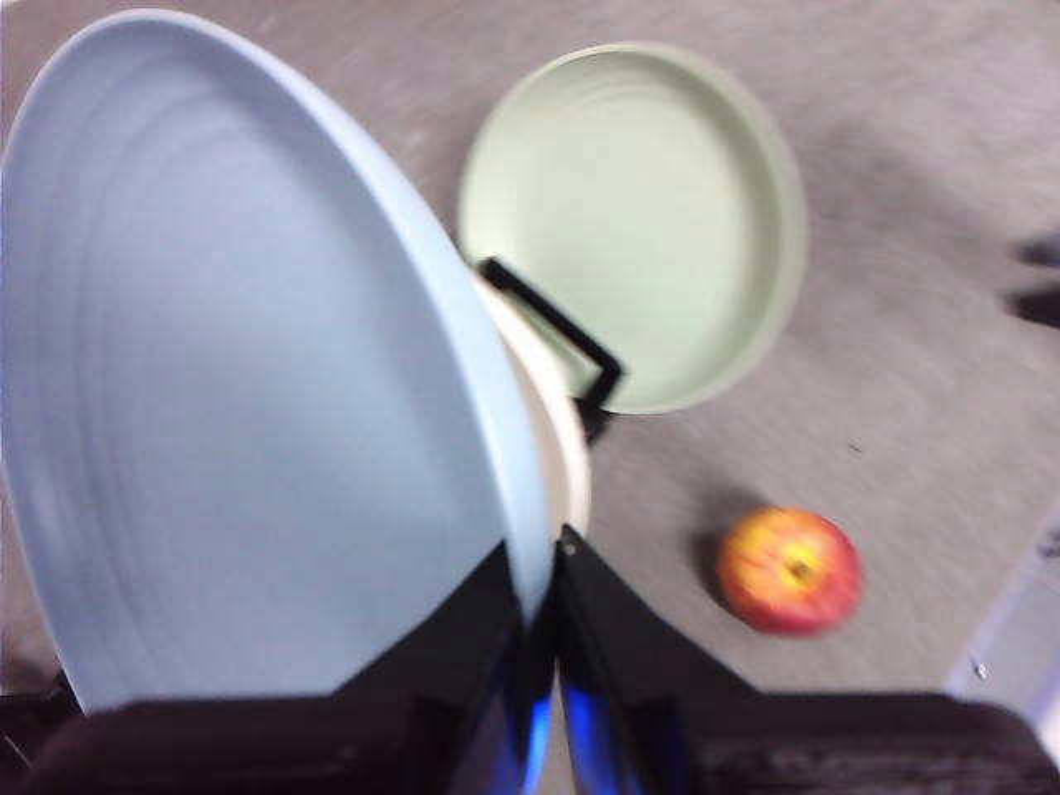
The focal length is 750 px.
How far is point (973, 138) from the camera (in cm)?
62.5
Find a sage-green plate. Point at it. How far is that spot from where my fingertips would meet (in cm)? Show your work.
Where the fingertips would meet: pixel (541, 550), depth ≈ 13.3 cm
Sage-green plate: pixel (631, 181), depth ≈ 42.8 cm
Forward = object depth - fingertip depth = 42.8 - 13.3 = 29.5 cm
Right of the fingertips ≈ 5.1 cm
Down from the fingertips ≈ -15.1 cm
Distance = √(forward² + right² + down²) = √(29.5² + 5.1² + (-15.1)²) = 33.5 cm
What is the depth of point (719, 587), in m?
0.454
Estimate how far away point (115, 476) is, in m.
0.213
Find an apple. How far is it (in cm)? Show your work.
Location: (789, 567)
Edges: (717, 570), (860, 570)
Span in the image = 860 - 717 = 143 px
Actual span ≈ 7.3 cm
Distance from the camera = focal length × actual span / span in the image = 750 × 7.3 / 143 = 38.3 cm
